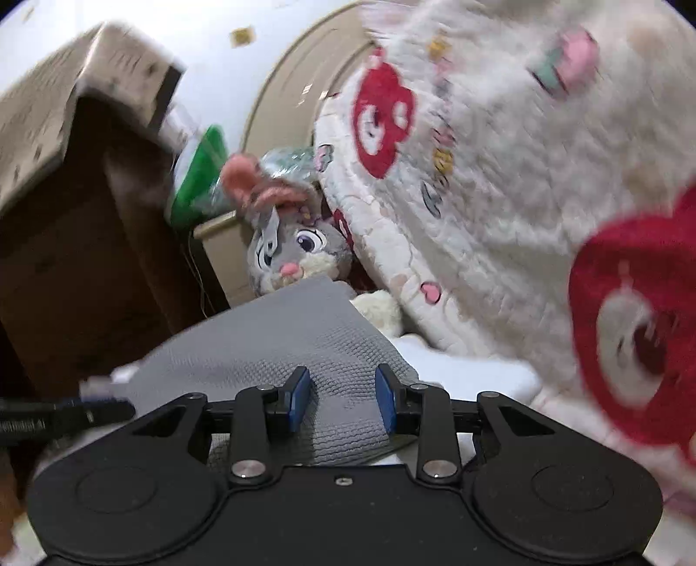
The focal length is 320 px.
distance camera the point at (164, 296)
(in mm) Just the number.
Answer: 449
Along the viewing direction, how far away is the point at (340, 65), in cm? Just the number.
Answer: 84
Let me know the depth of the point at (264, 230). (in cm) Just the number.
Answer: 56
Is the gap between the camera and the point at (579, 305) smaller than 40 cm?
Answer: yes
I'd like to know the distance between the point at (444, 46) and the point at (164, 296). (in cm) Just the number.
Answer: 52
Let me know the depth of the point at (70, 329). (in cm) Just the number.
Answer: 39
